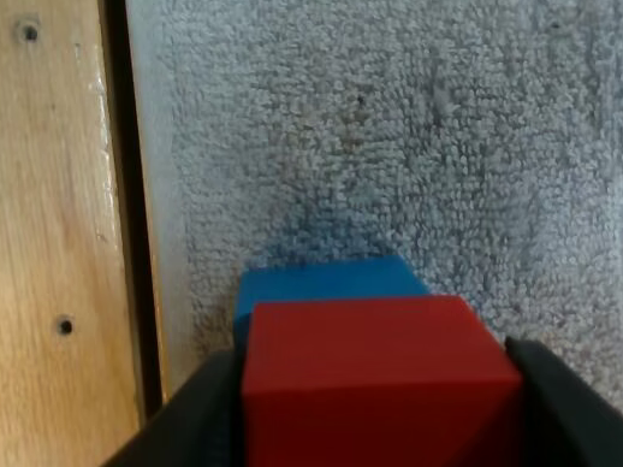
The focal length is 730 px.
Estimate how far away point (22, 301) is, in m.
0.159
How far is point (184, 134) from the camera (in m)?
0.164
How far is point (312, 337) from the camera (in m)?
0.102
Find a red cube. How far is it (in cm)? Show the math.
Location: (375, 382)
Opposite edges: (243, 381), (521, 381)
Span in pixels = 521 - 243 = 278 px
Physical span ~ 3.5 cm
Distance = focal length * physical span / span in pixels = 730 * 3.5 / 278 = 9.2 cm
